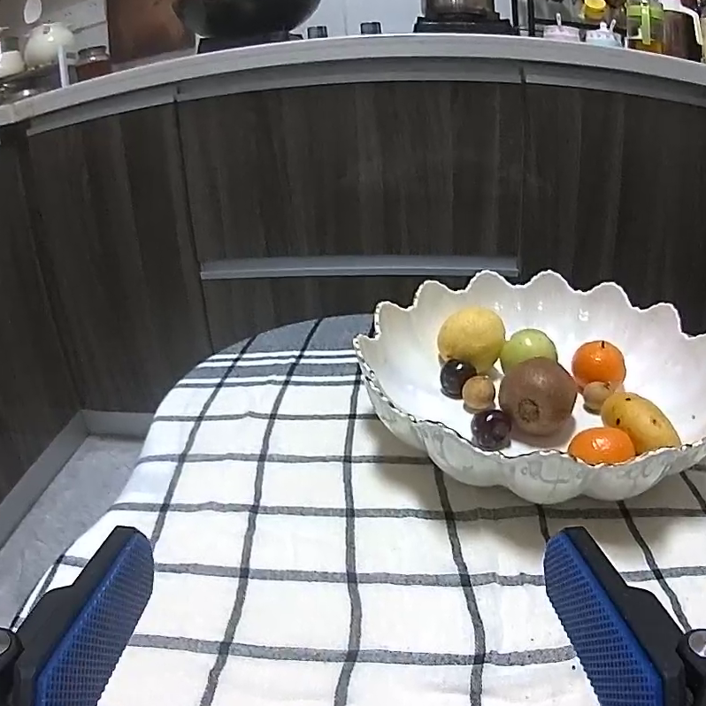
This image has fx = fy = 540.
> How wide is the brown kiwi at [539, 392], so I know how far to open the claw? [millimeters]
51 millimeters
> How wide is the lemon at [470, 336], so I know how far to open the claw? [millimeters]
53 millimeters
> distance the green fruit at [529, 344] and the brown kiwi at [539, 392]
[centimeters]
7.1 centimeters
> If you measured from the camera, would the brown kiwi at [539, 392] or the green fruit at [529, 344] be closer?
the brown kiwi
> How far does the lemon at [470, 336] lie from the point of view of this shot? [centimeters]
42.6 centimeters
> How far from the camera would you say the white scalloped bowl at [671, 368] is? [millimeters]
391 millimeters
